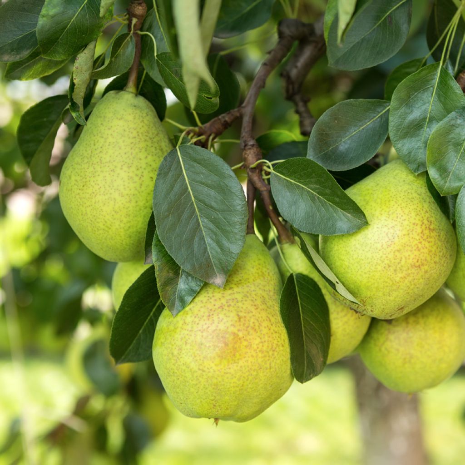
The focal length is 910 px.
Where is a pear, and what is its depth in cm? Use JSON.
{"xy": [228, 343], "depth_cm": 47.8}
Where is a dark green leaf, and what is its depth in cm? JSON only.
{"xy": [199, 212], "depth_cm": 47.7}
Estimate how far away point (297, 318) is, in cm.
50.3
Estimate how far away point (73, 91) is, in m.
0.49
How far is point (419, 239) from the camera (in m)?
0.48
